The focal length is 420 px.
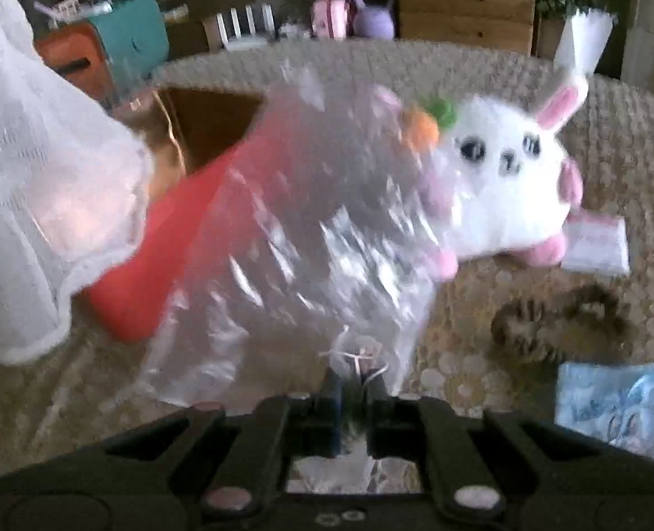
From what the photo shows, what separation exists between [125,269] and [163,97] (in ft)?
0.758

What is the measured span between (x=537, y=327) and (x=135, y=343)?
0.733ft

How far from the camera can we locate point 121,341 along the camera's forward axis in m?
0.231

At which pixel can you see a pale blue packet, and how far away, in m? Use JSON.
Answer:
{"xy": [640, 415], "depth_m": 0.143}

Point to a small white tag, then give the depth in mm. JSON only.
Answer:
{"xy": [595, 246], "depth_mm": 226}

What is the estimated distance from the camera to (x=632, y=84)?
120.8 cm

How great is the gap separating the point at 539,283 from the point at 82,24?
589mm

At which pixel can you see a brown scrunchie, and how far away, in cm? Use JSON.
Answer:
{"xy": [556, 322], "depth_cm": 19.4}

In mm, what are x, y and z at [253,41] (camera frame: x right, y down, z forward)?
(-338, -997, 1671)

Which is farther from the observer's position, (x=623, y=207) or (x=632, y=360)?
(x=623, y=207)

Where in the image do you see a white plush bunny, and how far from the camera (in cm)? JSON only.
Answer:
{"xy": [512, 187], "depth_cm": 18.7}

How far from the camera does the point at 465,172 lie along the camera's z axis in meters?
0.188

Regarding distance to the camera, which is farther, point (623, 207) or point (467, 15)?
point (467, 15)

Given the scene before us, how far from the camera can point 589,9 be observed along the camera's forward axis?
1.069 metres

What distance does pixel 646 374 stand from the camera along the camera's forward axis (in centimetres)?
15.0

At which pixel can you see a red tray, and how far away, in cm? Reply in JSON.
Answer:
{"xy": [167, 211], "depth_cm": 21.3}

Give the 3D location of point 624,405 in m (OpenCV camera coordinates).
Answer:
(0.135, 0.063, 0.148)

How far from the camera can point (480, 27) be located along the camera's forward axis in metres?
1.288

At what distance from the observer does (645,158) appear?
302 millimetres

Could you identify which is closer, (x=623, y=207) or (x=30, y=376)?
(x=30, y=376)

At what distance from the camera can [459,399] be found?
0.182m

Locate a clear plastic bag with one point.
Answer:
(308, 246)

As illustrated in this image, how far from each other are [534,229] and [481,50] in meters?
0.427
